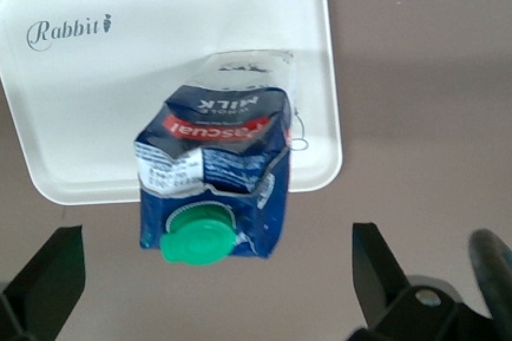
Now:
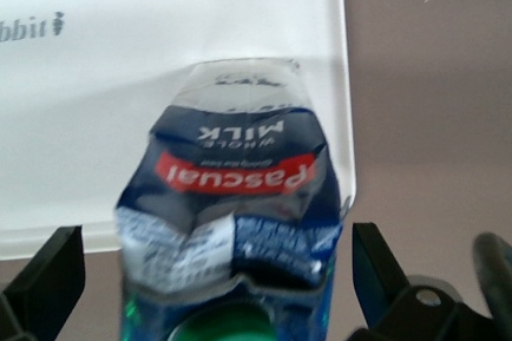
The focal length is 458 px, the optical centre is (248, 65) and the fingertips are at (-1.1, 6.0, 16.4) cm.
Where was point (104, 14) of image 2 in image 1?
[141, 16]
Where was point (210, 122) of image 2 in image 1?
[209, 96]
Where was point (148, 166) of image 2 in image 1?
[158, 121]
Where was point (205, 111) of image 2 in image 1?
[207, 89]
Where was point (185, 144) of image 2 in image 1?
[188, 110]
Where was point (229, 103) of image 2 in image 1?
[225, 84]
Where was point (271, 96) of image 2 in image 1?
[256, 79]
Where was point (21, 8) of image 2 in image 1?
[80, 12]
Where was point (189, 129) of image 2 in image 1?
[193, 101]
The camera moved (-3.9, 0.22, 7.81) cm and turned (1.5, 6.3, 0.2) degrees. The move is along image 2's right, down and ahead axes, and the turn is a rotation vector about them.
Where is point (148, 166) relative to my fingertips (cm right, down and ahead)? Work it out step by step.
Match in image 1: (158, 121)
Lens distortion: small
Corrected for the turn = (158, 121) rotated by (-1.5, -6.3, -0.2) degrees = (104, 135)
Disparity in x = 104 - 148 = -44 px
Pixels from centre = 104 - 248 = -144 px
Depth = (focal length * move right - pixels from centre * move ahead) / disparity = (458 * (-3.9) - (-144) * 7.81) / (-44) = (-1786.2 - (-1124.64)) / (-44) = -661.56 / (-44) = 15.0 cm
Right of the camera = (x - centre x) * depth / focal length = (148 - 248) * 15.0 / 458 = -3.3 cm
Down from the camera = (y - centre y) * depth / focal length = (166 - 65) * 15.0 / 458 = 3.3 cm
From the fingertips = (right, down, depth) - fingertips = (-3.3, 3.3, 15.0) - (-1.1, 6.0, 16.4) = (-2.2, -2.7, -1.4) cm
Would closing now pinch that exact spot? no
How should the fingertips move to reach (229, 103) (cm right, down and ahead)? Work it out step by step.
Match in image 1: (225, 84)
Lens distortion: small
Corrected for the turn = (225, 84) rotated by (-1.5, -6.3, -0.2) degrees = (174, 97)
Disparity in x = 174 - 229 = -55 px
Pixels from centre = 174 - 248 = -74 px
Depth = (focal length * move right - pixels from centre * move ahead) / disparity = (458 * (-3.9) - (-74) * 7.81) / (-55) = (-1786.2 - (-577.94)) / (-55) = -1208.26 / (-55) = 22.0 cm
Right of the camera = (x - centre x) * depth / focal length = (229 - 248) * 22.0 / 458 = -0.9 cm
Down from the camera = (y - centre y) * depth / focal length = (103 - 65) * 22.0 / 458 = 1.8 cm
From the fingertips = (right, down, depth) - fingertips = (-0.9, 1.8, 22.0) - (-1.1, 6.0, 16.4) = (0.2, -4.2, 5.6) cm
Would closing now pinch that exact spot? no
